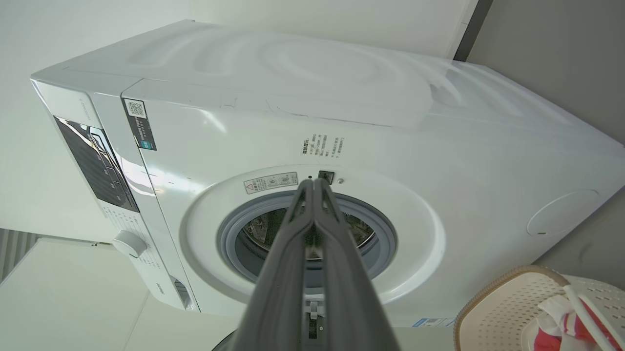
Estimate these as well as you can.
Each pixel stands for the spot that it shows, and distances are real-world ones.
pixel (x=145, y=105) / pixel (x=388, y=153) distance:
28.4 cm
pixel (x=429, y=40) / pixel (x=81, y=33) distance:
107.8 cm
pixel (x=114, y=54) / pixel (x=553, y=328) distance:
82.5 cm
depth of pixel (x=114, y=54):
33.4 cm
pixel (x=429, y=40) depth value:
74.7 cm
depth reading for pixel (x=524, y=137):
30.5 cm
